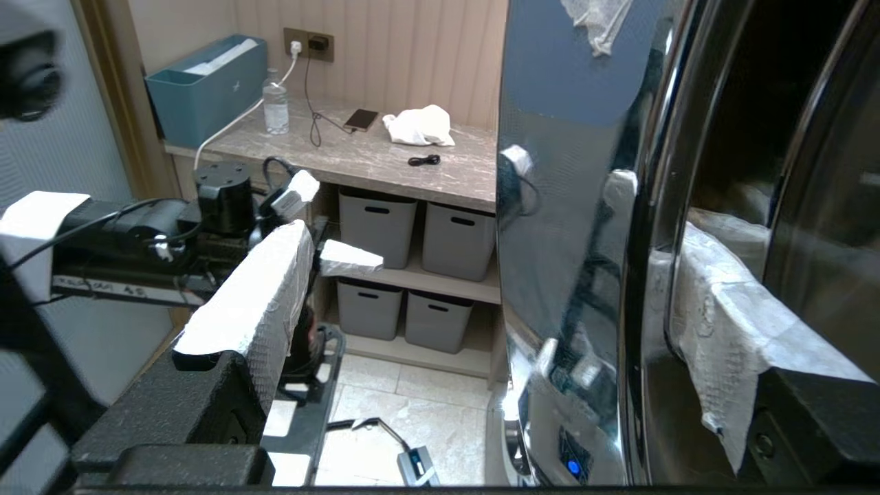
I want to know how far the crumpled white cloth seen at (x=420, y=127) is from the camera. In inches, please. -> ~57.1 in
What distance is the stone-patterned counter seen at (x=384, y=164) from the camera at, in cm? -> ~132.2 cm
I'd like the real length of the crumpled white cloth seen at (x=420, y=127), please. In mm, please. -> ~215 mm
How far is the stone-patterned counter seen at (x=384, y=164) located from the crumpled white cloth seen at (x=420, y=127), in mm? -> ~218 mm
